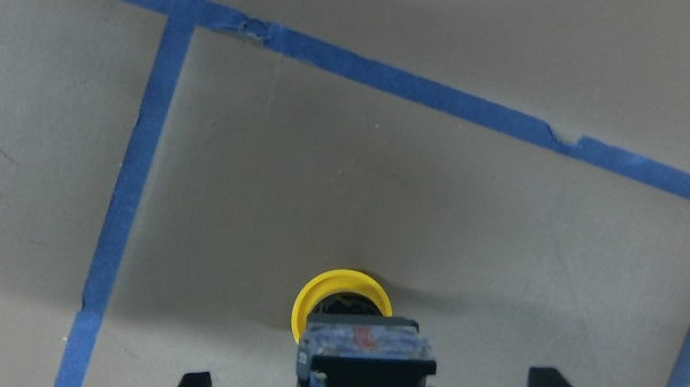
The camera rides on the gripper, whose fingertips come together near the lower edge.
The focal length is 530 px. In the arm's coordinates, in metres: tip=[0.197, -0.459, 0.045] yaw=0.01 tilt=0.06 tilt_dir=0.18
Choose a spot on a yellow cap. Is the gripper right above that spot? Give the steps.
Yellow cap: pixel (334, 281)
Where the gripper would land: (366, 382)
Gap right in the image ~ -0.006 m
Gap up in the image ~ 0.019 m
Image right, in the arm's axes = (cos(yaw), sin(yaw)) = (cos(0.01), sin(0.01)) = (1.000, 0.010)
Image up, in the arm's axes = (-sin(yaw), cos(yaw)) = (-0.010, 1.000)
Move = gap right * image right + gap up * image up = -0.006 * (1.000, 0.010) + 0.019 * (-0.010, 1.000) = (-0.006, 0.019) m
Target = tip + move = (0.197, -0.459) + (-0.006, 0.019) = (0.191, -0.440) m
Distance to move = sqrt((-0.006)**2 + 0.019**2) = 0.01992 m
Lined up (within 0.02 m)? 0.01992 < 0.02, so yes
